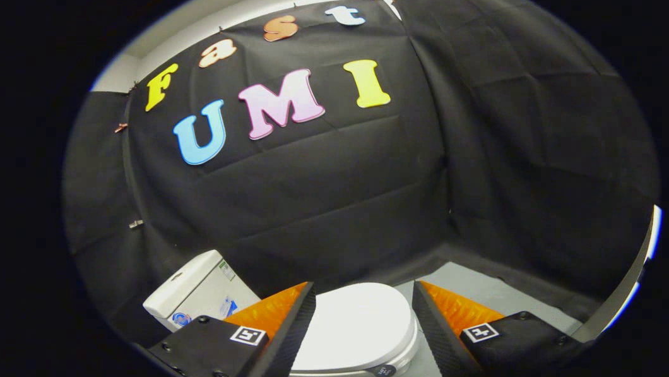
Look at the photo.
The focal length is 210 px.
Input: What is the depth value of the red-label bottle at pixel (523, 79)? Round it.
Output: Not visible
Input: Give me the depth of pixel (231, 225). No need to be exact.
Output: 965 mm
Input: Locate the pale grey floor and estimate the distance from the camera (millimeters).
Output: (491, 293), 572 mm
